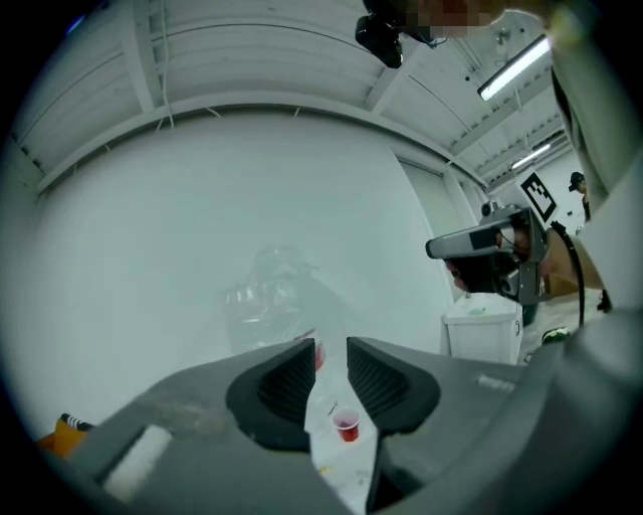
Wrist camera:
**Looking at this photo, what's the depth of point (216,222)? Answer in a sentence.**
That's 666 mm.

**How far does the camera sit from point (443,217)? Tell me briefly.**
Approximately 1496 mm.

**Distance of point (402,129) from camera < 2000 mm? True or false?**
true

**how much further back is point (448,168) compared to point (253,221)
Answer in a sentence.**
It's 963 mm farther away.

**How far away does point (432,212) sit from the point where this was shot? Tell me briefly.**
1425 mm from the camera.

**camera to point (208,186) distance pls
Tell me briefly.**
688 mm.

